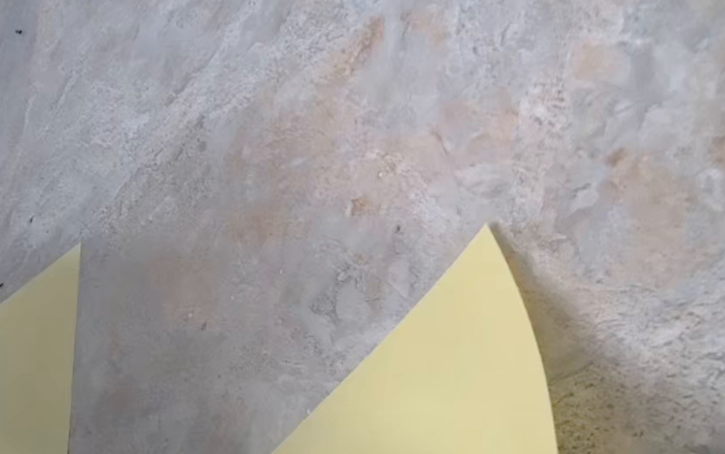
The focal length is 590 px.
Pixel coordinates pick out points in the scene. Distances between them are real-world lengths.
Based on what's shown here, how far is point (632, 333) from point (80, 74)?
0.392 metres

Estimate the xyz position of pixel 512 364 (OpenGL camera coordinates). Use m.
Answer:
(0.040, -0.035, -0.152)

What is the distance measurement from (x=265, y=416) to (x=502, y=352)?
101mm

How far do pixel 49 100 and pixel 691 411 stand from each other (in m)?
0.446

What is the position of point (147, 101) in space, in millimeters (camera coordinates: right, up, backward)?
(-105, 56, -360)

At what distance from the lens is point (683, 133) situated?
140 mm

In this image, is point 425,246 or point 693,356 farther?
point 425,246

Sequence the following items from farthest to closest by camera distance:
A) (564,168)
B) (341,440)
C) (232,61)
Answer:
(232,61) > (341,440) > (564,168)

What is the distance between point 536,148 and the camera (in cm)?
17.1

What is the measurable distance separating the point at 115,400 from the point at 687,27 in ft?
0.892

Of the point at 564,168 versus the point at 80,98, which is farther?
the point at 80,98

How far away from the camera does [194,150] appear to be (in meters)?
0.311

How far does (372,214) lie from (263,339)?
62 millimetres

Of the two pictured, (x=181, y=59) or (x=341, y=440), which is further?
(x=181, y=59)

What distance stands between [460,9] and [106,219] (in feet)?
0.736

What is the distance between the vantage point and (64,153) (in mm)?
418

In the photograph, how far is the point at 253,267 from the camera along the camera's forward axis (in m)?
0.251

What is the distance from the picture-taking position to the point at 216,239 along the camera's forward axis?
27.5cm

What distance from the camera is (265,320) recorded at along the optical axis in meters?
0.235

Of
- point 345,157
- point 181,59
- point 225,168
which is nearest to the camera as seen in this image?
point 345,157

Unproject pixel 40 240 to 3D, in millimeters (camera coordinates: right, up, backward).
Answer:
(-179, -13, -404)

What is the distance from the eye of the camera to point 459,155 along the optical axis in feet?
0.628

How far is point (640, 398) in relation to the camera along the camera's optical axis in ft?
0.409
